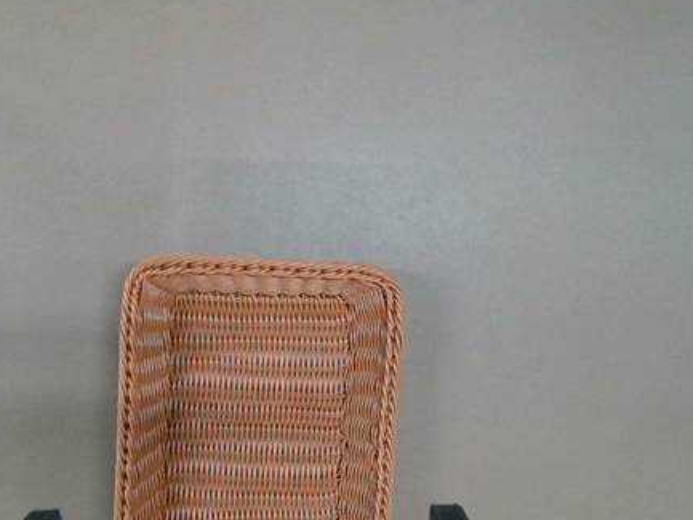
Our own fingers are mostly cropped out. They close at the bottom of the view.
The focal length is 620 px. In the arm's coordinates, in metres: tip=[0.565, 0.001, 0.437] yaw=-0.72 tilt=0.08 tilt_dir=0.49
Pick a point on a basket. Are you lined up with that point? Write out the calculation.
Basket: at (258, 384)
Where the gripper would land: (261, 334)
Gap right in the image ≈ -0.003 m
Gap up in the image ≈ -0.049 m
Image right, in the arm's axes = (cos(yaw), sin(yaw)) = (cos(-0.72), sin(-0.72)) = (0.752, -0.659)
Image up, in the arm's axes = (-sin(yaw), cos(yaw)) = (0.659, 0.752)
Move = gap right · image right + gap up · image up = -0.003 · (0.752, -0.659) + (-0.049) · (0.659, 0.752) = (-0.035, -0.035) m
New position = tip + move = (0.565, 0.001) + (-0.035, -0.035) = (0.530, -0.034) m
Distance to move = √((-0.035)² + (-0.035)²) = 0.049 m
Lined up (within 0.02 m)? 0.049 ≥ 0.02, so no
